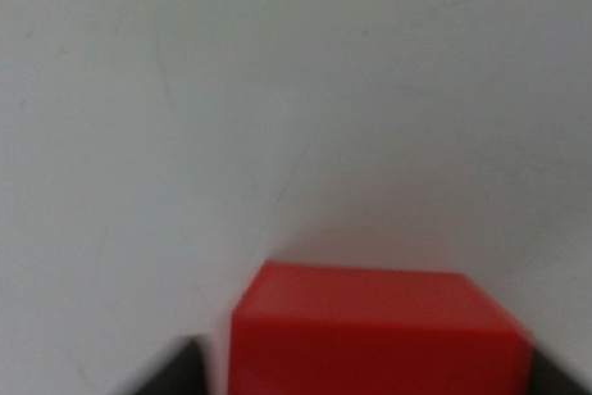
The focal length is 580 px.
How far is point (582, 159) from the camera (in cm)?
14.2
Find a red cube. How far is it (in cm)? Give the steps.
Pixel: (381, 354)
Opposite edges: (229, 361), (526, 375)
Size in pixels = sqrt((526 - 229)**2 + (375 - 361)**2) = 297 px
True size ~ 5.1 cm
Depth = focal length * true size / size in pixels = 580 * 5.1 / 297 = 10.0 cm
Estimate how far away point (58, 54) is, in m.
0.137
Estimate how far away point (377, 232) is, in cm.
14.4
